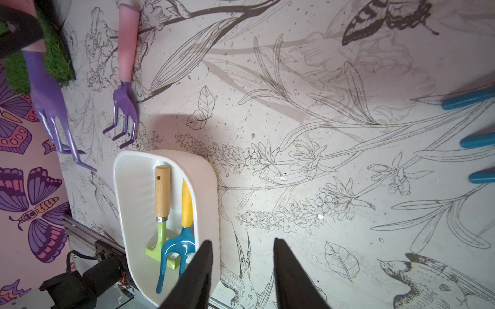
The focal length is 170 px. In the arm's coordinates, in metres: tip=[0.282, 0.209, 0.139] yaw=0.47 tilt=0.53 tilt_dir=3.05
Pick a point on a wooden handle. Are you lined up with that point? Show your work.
Wooden handle: at (162, 171)
Where the gripper would land: (292, 176)
Gap right in the image ≈ -0.204 m
Gap up in the image ≈ -0.017 m, after correcting for the viewing angle (in raw pixels, the point is above the landing spot)
Image right, in the arm's axes = (cos(yaw), sin(yaw)) = (cos(0.47), sin(0.47)) = (0.892, 0.453)
Image up, in the arm's axes = (-sin(yaw), cos(yaw)) = (-0.453, 0.892)
Move = gap right × image right + gap up × image up = -0.204 × (0.892, 0.453) + (-0.017) × (-0.453, 0.892) = (-0.174, -0.108) m
New position = tip + move = (0.282, 0.209) + (-0.174, -0.108) = (0.108, 0.101) m
Distance to move = √((-0.174)² + (-0.108)²) = 0.205 m
Lined up (within 0.02 m)? 0.205 ≥ 0.02, so no
